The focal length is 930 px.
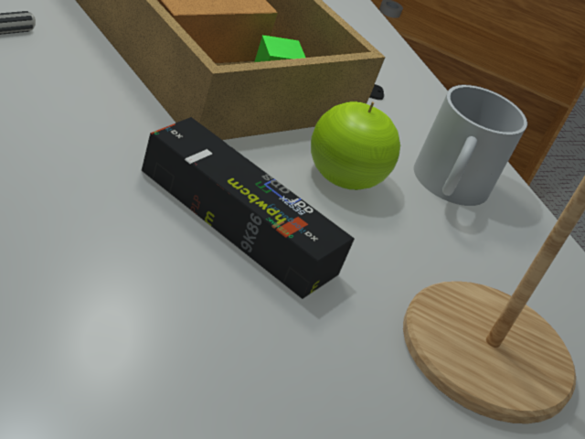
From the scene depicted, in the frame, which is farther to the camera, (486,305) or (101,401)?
(486,305)

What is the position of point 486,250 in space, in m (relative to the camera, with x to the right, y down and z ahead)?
(0.173, 0.027, 0.837)

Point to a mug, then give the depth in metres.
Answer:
[469,144], 0.822 metres

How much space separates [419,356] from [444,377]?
2.5 cm

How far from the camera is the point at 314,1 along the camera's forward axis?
0.96 m

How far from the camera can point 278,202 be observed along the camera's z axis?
2.397 ft

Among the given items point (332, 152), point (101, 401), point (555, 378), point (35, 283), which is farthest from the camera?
point (332, 152)

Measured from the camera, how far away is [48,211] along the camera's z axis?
70.6 cm

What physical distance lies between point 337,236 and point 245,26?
1.018 feet

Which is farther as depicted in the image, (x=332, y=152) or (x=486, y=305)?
(x=332, y=152)

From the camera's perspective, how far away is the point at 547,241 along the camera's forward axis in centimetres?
65.6

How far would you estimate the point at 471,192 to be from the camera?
0.87m

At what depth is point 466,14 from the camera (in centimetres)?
227.5

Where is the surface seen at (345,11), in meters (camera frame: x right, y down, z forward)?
(0.066, -0.255, 1.143)

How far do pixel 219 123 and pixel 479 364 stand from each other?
0.31 meters

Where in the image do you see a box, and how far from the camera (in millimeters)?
(247, 206), 716 millimeters

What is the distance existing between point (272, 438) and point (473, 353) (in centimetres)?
18.4

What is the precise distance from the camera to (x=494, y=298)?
76.2 cm

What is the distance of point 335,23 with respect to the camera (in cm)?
93.8
